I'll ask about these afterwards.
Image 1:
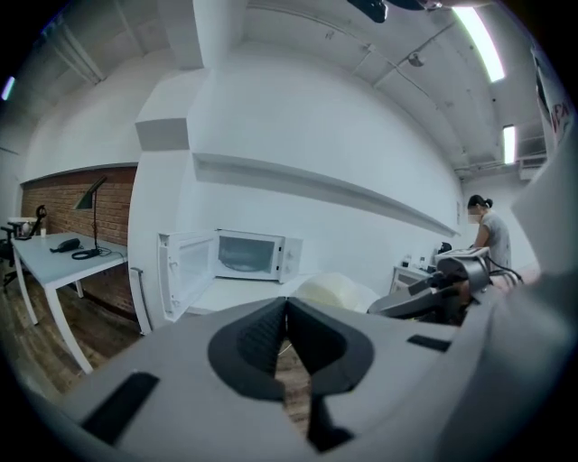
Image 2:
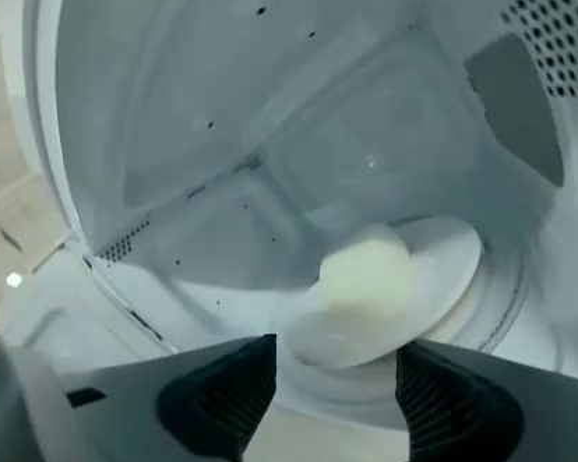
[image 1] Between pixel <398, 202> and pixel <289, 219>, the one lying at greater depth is pixel <398, 202>.
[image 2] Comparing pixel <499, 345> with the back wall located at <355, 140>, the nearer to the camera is pixel <499, 345>.
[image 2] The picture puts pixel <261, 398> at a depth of 80 millimetres.
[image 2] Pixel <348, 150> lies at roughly 259 millimetres from the camera.
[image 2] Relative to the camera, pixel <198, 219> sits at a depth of 255 millimetres.
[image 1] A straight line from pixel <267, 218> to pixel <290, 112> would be 862 millimetres long.
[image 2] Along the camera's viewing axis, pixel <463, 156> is 178 millimetres out.
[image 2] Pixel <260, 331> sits 236 millimetres from the camera.
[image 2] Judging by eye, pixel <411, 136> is 204 millimetres from the camera.
